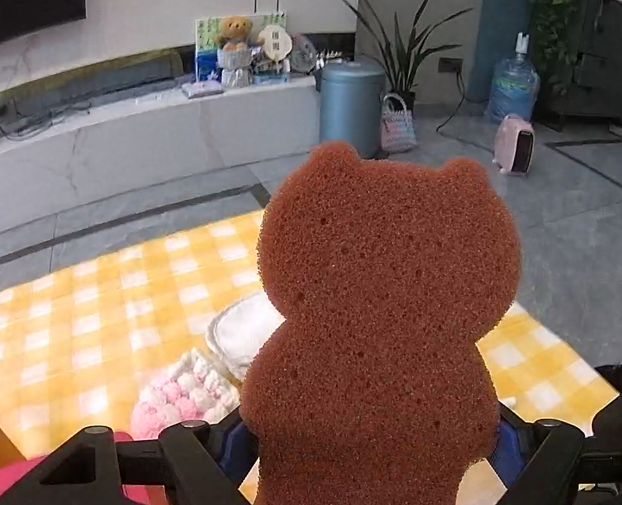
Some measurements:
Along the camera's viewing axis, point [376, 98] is 1.63m out.
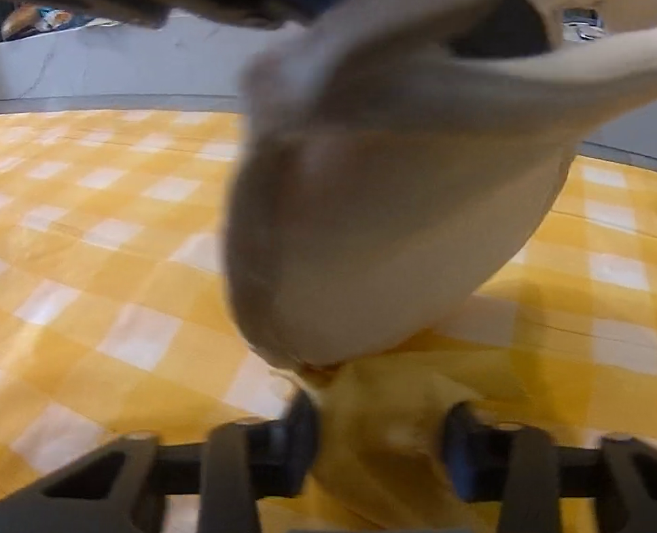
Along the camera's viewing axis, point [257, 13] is 0.09m out.
